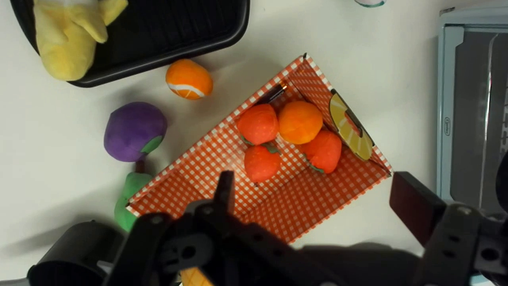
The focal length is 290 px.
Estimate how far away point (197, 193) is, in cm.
43.3
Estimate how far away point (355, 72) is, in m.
0.398
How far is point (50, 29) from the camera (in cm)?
28.2
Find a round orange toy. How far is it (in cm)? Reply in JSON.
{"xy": [300, 122], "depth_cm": 36.3}
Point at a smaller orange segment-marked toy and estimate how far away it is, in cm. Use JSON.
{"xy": [189, 80], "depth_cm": 33.8}
